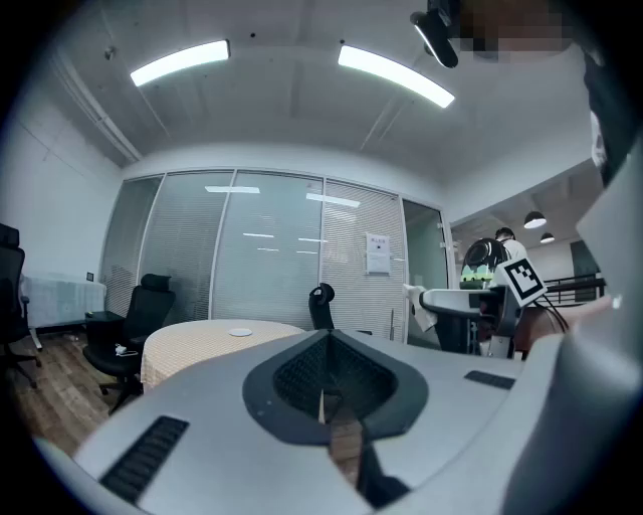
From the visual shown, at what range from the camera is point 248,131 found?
163.6 cm

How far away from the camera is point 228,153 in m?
1.532

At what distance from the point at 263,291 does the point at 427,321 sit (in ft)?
4.748

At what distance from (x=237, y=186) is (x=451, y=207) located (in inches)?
126.42

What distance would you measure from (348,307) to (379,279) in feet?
1.598

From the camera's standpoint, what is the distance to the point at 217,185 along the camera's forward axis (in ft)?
4.823

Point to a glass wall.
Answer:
(262,271)

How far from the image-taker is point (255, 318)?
1.343 m

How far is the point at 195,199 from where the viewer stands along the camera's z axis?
138.9 cm

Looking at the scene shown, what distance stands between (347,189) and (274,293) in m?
1.471

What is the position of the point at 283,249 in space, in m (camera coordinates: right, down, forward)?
(-0.393, -0.069, 1.508)

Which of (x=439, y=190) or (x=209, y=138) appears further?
(x=439, y=190)

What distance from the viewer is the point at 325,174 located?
1.734 meters

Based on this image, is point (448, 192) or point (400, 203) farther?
point (448, 192)

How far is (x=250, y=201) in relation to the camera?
4.986ft

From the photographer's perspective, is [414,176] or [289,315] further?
[414,176]

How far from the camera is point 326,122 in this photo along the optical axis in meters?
1.904

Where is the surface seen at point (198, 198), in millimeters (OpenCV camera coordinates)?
(-1431, -671, 1399)
